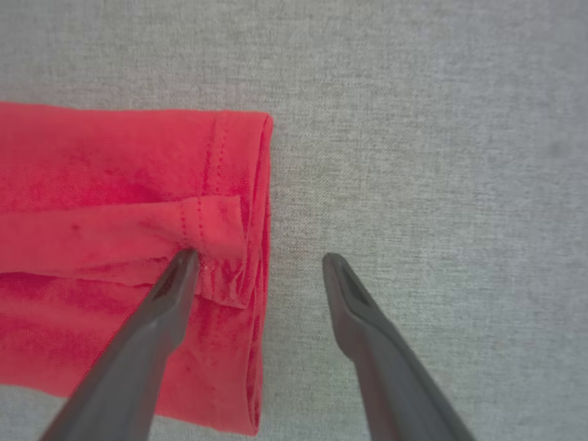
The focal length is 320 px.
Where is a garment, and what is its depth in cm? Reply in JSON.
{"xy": [23, 207], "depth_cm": 11.6}
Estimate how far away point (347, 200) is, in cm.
11.9
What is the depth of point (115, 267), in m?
0.115
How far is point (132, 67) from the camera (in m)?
0.122
